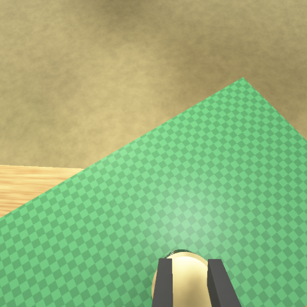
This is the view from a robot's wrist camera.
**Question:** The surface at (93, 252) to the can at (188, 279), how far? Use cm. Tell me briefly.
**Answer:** Estimated: 18.4 centimeters.

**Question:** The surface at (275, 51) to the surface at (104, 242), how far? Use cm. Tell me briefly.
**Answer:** Estimated: 167.8 centimeters.

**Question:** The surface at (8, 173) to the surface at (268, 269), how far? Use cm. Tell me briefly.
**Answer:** Estimated: 45.2 centimeters.

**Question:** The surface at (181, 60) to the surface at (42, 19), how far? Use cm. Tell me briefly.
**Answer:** Estimated: 114.2 centimeters.

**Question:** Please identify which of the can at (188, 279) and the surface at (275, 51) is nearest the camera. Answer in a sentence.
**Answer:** I'd say the can at (188, 279).

